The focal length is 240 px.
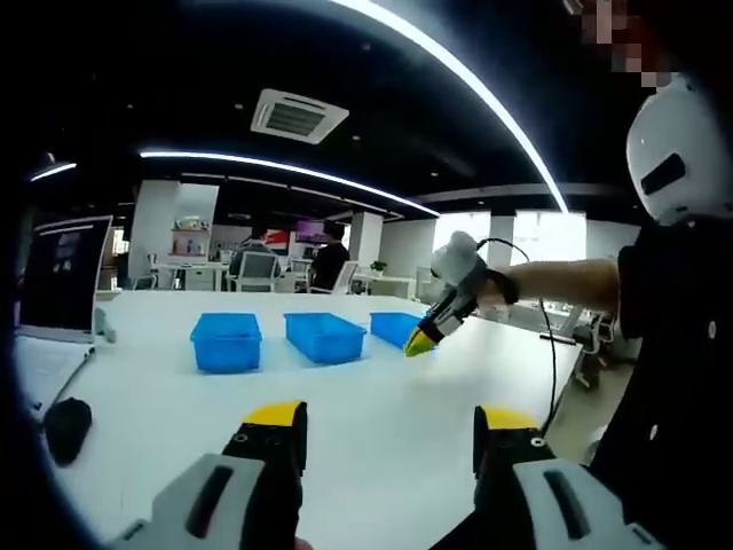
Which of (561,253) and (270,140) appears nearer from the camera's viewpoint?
(270,140)

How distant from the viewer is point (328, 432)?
218 mm

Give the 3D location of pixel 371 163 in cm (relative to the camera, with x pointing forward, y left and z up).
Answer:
(324.5, 13.6, 193.9)

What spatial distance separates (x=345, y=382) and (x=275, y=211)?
16.071 feet

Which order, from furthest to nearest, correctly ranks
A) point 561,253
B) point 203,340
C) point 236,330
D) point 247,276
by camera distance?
point 561,253 → point 247,276 → point 236,330 → point 203,340

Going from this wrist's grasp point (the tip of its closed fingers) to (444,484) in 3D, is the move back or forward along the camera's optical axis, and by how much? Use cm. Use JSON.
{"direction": "forward", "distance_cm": 3.3}

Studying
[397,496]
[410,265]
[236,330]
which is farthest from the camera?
[410,265]

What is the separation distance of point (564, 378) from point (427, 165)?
3.424 m

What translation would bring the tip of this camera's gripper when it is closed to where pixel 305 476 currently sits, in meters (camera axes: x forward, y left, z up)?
(0.028, 0.061, -0.104)

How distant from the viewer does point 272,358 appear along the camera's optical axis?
379 mm

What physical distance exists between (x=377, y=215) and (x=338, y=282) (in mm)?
2968

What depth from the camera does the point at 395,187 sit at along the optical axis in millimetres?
4058

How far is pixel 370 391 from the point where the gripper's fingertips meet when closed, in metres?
0.210

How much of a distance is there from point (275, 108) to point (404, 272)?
12.651ft

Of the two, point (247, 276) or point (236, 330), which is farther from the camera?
point (247, 276)

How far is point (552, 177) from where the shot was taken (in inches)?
88.70

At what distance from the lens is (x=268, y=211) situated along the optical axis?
4.324m

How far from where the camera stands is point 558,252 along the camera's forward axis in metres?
3.211

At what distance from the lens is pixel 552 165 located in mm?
2197

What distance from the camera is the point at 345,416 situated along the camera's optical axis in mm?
251

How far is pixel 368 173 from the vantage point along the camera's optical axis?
3.628m

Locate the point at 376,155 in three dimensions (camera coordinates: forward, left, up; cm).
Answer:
(299.1, 6.4, 192.6)

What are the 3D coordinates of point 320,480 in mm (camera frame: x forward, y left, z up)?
(151, 50, -156)

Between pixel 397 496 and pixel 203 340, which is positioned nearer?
pixel 397 496

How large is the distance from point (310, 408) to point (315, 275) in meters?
2.374

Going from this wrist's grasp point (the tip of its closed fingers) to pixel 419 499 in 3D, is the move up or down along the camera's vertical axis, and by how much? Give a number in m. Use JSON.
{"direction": "down", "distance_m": 0.116}

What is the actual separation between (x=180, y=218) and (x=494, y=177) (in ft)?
15.942
